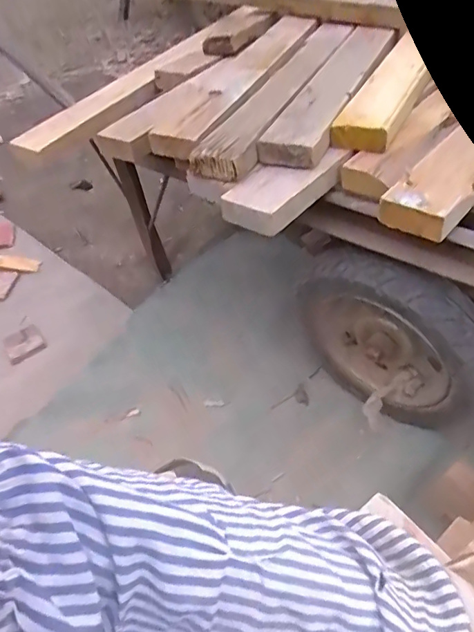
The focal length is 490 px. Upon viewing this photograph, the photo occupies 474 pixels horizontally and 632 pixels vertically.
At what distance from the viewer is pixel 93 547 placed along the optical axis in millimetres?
215

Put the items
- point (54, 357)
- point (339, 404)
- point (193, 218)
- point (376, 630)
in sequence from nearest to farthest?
1. point (376, 630)
2. point (339, 404)
3. point (54, 357)
4. point (193, 218)

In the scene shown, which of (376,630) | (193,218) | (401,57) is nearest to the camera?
(376,630)

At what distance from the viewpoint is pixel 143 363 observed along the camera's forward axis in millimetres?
1251

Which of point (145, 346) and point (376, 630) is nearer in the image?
point (376, 630)

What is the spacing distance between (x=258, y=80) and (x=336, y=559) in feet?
2.601

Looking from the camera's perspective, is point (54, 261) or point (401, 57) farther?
point (54, 261)

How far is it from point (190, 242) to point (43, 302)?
0.453 meters

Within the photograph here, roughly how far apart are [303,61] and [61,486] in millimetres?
880

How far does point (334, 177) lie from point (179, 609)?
606 millimetres

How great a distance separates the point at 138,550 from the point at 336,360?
79.6 centimetres

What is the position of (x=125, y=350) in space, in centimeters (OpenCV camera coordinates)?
(-27.8, 8.5, 121.4)

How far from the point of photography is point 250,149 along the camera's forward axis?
68.3cm

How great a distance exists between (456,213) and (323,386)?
1.731 feet

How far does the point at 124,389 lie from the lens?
49.60 inches

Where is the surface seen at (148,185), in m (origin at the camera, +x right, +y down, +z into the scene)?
(-0.185, -0.274, 1.026)

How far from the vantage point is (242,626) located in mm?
248

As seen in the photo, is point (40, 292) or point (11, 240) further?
point (11, 240)

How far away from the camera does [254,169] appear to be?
709 mm

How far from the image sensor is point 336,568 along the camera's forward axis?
28.3cm

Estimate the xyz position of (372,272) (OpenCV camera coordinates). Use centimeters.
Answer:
(21.1, -6.9, 76.3)

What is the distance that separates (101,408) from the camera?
126.3cm

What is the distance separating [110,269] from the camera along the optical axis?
4.426ft
